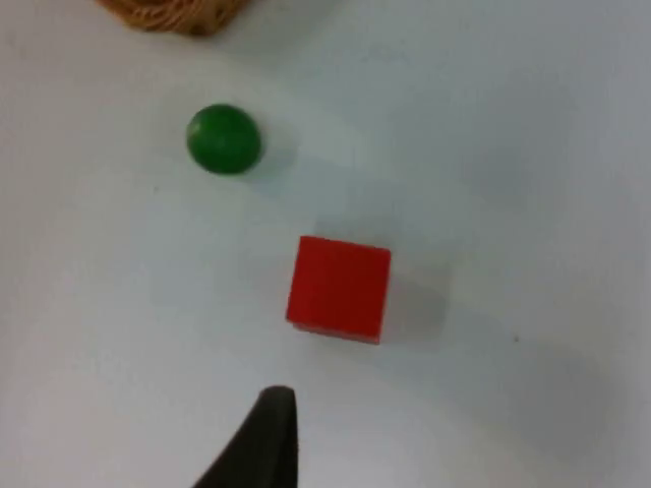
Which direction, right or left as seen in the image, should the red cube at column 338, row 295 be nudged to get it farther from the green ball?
Right.

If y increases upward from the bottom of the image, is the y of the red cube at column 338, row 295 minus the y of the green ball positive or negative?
Negative.

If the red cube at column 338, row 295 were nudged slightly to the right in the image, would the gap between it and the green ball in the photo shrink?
No.

